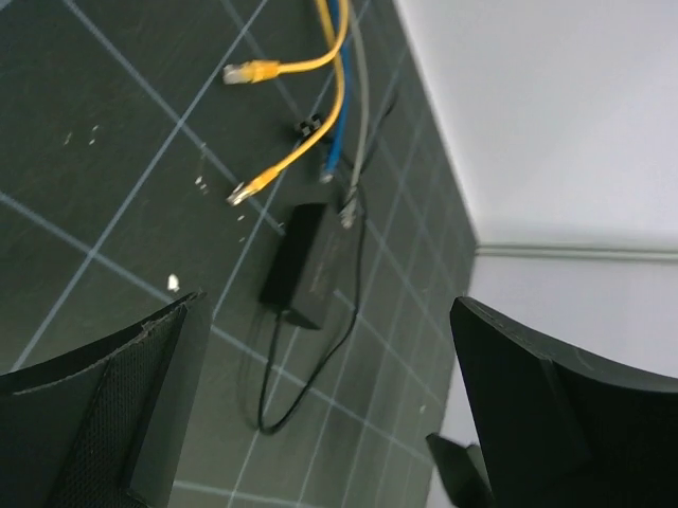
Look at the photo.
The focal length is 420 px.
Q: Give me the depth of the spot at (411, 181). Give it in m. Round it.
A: 0.65 m
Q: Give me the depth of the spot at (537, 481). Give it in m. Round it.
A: 0.09 m
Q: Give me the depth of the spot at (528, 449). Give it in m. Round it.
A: 0.09 m
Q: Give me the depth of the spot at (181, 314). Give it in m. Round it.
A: 0.13 m
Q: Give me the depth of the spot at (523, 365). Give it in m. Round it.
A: 0.09 m
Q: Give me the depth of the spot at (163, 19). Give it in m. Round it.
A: 0.27 m
